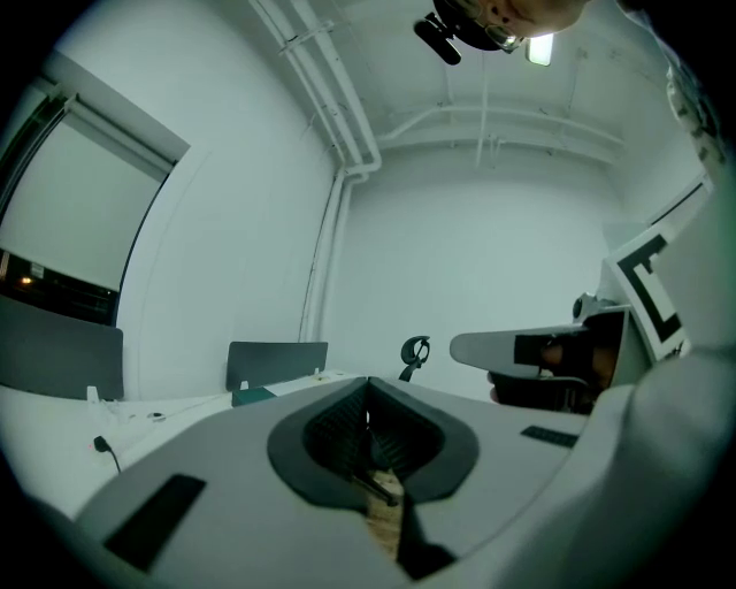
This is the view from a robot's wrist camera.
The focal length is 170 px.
The camera sees the dark box at pixel (257, 395) at a depth of twenty-three inches.
The picture puts the grey panel at pixel (276, 360) at a depth of thirty-five inches.
The distance between the camera and pixel (293, 180) comes out to forty-three inches.
The real-world distance between the dark box at pixel (257, 395) and pixel (293, 180) is approximately fifty-three inches.
Looking at pixel (334, 222) and pixel (266, 231), the camera sits closer to pixel (266, 231).
Out of pixel (473, 196) and pixel (288, 323), closest to the camera is pixel (288, 323).
From the look of it, pixel (421, 142) is sixty-five inches from the camera.
Looking through the camera, pixel (442, 192) is about sixty-three inches away.
